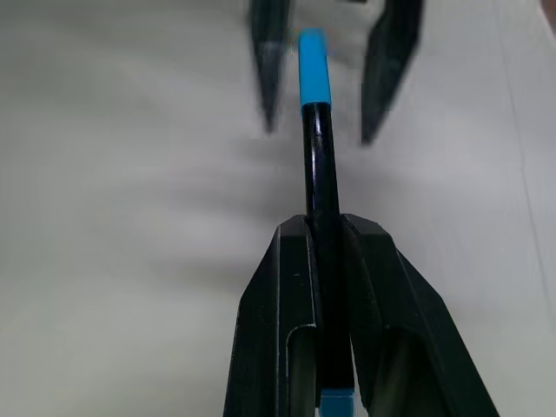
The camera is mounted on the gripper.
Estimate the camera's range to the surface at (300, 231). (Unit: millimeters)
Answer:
It's 81mm away.
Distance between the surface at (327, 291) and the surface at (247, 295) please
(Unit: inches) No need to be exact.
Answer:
That's roughly 1in.
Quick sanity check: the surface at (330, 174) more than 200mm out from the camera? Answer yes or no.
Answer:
No
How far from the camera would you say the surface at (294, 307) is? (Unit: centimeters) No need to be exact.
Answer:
I'd say 6cm.
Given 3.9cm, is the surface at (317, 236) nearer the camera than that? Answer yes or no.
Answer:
No
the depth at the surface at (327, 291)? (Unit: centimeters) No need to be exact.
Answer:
8cm.
